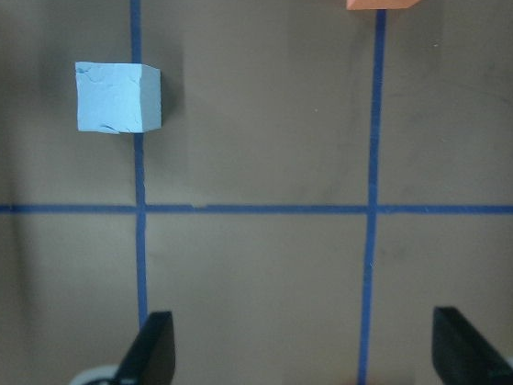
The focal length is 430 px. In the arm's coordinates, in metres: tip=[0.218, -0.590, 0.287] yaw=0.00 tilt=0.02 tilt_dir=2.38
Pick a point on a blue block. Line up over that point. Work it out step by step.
Blue block: at (118, 95)
Spot straight below the gripper: (285, 193)
Error right in the picture ≈ -0.146 m
Error up in the picture ≈ 0.101 m
Picture right, in the arm's axes = (cos(yaw), sin(yaw)) = (cos(0.00), sin(0.00)) = (1.000, 0.000)
Picture up, in the arm's axes = (-sin(yaw), cos(yaw)) = (0.000, 1.000)
Move = error right × picture right + error up × picture up = -0.146 × (1.000, 0.000) + 0.101 × (0.000, 1.000) = (-0.146, 0.101) m
New position = tip + move = (0.218, -0.590) + (-0.146, 0.101) = (0.072, -0.489) m
Distance to move = √((-0.146)² + 0.101²) = 0.178 m
Lined up before the move (within 0.02 m)? 0.178 ≥ 0.02, so no
